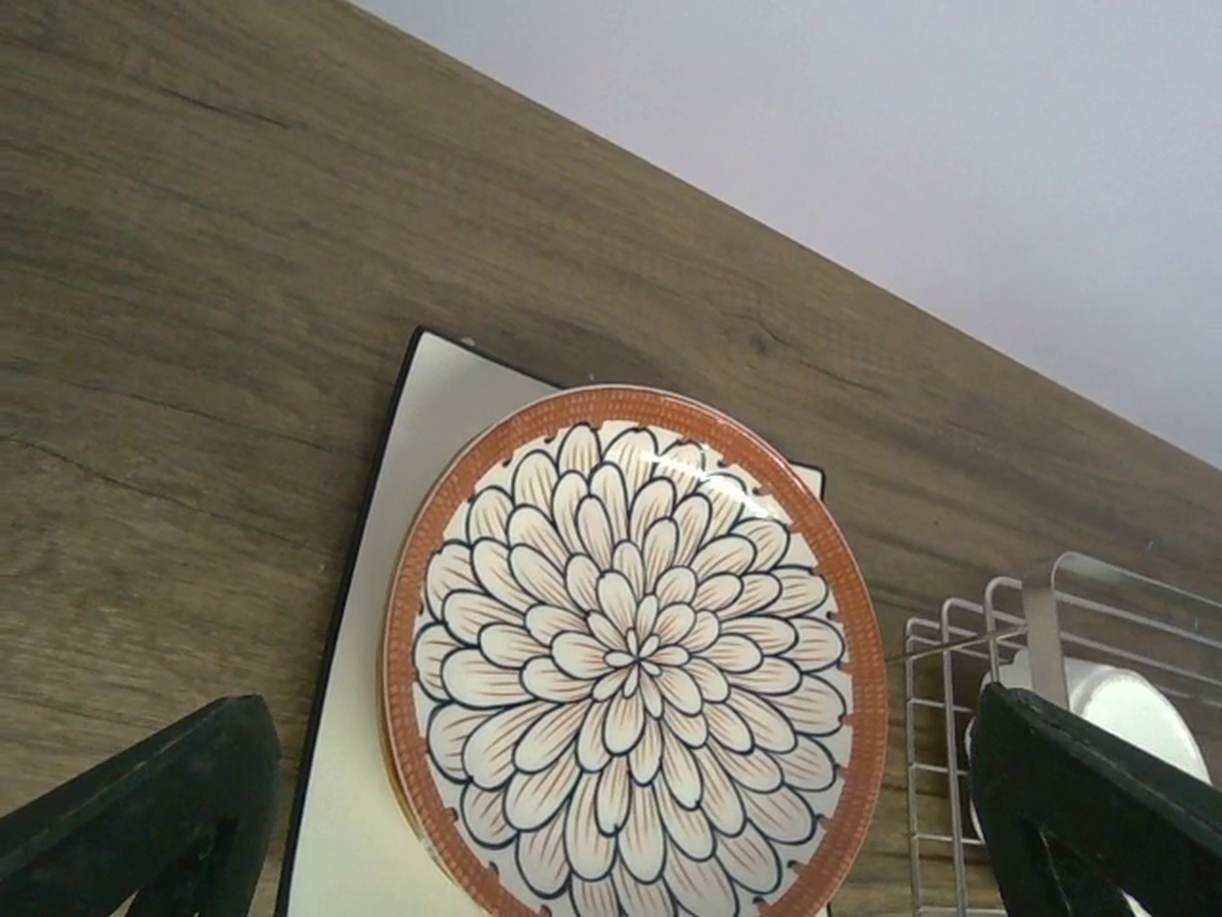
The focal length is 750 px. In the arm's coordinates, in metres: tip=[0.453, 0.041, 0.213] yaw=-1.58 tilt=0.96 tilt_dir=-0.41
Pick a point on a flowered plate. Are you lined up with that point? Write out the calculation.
Flowered plate: at (634, 688)
Spot straight below the gripper: (354, 774)
Gap right in the picture ≈ 0.097 m
Gap up in the picture ≈ 0.031 m
Picture right, in the arm's axes = (cos(yaw), sin(yaw)) = (cos(-1.58), sin(-1.58)) = (-0.009, -1.000)
Picture up, in the arm's axes = (-sin(yaw), cos(yaw)) = (1.000, -0.009)
Move = gap right × picture right + gap up × picture up = 0.097 × (-0.009, -1.000) + 0.031 × (1.000, -0.009) = (0.030, -0.097) m
Goal = tip + move = (0.453, 0.041) + (0.030, -0.097) = (0.483, -0.056) m
Length of the move = √(0.030² + (-0.097)²) = 0.102 m
Lined up (within 0.02 m)? 0.102 ≥ 0.02, so no
